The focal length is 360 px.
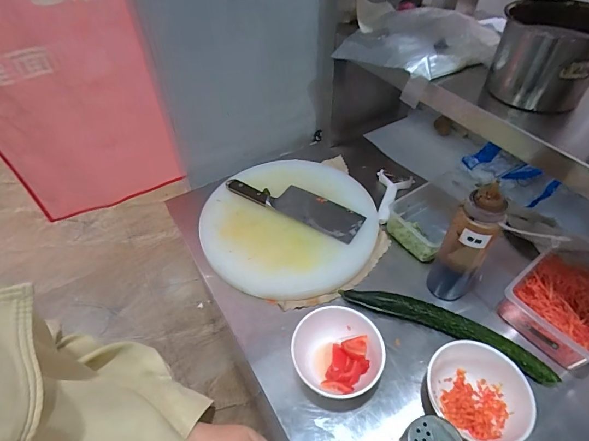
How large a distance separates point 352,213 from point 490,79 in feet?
1.114

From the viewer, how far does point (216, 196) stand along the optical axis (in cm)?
81.2

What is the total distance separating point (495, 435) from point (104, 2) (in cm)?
99.9

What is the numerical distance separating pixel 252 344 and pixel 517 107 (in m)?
0.576

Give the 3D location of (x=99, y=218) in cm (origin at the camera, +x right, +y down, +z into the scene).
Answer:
(-105.0, -1.3, 194.6)

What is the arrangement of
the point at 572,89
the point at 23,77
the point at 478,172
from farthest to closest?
the point at 478,172 > the point at 23,77 > the point at 572,89

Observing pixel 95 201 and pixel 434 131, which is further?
pixel 434 131

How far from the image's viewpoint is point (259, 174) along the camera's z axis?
0.872m

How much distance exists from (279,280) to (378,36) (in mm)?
519

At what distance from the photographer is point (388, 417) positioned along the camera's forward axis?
52.9 cm

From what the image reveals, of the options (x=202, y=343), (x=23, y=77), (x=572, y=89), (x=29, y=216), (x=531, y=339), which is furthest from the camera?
(x=29, y=216)

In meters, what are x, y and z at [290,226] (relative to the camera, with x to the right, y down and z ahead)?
(-0.007, 0.012, 0.755)

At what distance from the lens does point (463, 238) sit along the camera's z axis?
0.544m

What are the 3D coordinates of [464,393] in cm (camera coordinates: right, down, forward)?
(25.4, 25.9, 54.1)

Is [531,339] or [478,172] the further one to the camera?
[478,172]

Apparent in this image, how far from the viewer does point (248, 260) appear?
699 mm

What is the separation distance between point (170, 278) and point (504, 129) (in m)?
1.545

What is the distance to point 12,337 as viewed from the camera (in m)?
0.189

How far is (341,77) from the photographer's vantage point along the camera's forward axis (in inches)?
32.78

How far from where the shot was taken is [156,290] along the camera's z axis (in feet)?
5.502

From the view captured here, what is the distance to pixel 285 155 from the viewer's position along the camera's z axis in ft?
3.142

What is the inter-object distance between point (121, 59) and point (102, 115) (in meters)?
0.135

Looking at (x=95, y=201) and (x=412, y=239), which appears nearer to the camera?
(x=412, y=239)
